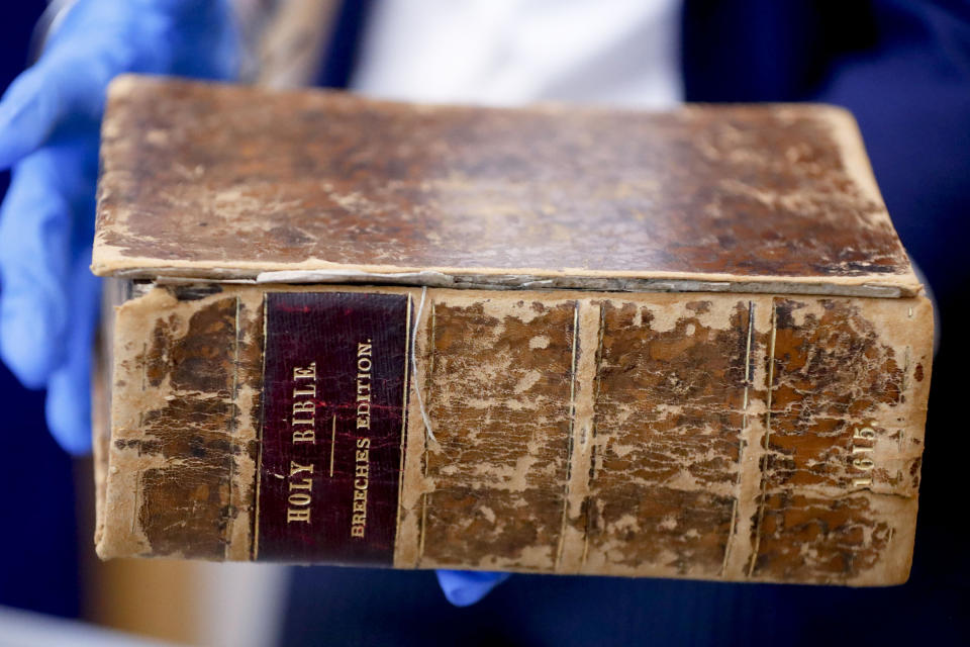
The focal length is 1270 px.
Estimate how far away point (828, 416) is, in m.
0.339
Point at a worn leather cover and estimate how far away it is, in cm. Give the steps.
Location: (506, 374)
Edge pixels: (118, 307), (925, 374)
Apparent span = sqrt((925 - 118)^2 + (374 - 307)^2) = 810 px
Real span: about 21.8 cm
Depth = focal length * real span / apparent span = 1270 * 21.8 / 810 = 34.2 cm
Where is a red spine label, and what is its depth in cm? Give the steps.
Location: (331, 426)
Edge pixels: (323, 561), (342, 292)
Apparent span = sqrt((342 - 323)^2 + (561 - 292)^2) = 270 px
Real span: about 7.1 cm
Depth = focal length * real span / apparent span = 1270 * 7.1 / 270 = 33.4 cm
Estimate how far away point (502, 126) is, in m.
0.411
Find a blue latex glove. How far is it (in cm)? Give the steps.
Location: (468, 585)
Edge pixels: (442, 587), (507, 578)
Apparent span = sqrt((507 - 442)^2 + (587 - 578)^2) = 66 px
Real span: about 2.0 cm
Depth = focal length * real span / apparent span = 1270 * 2.0 / 66 = 38.5 cm
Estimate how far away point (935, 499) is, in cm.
40.9
